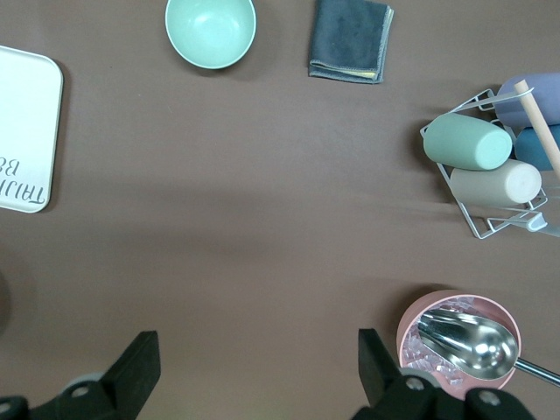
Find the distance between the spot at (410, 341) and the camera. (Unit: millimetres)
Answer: ~585mm.
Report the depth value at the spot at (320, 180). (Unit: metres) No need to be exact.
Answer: ~0.59m.
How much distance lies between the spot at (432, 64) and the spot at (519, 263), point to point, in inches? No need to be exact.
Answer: ~15in.
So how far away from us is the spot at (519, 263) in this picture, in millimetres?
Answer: ~613mm.
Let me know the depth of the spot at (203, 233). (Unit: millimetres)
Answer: ~604mm.
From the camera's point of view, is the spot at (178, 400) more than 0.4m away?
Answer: Yep.
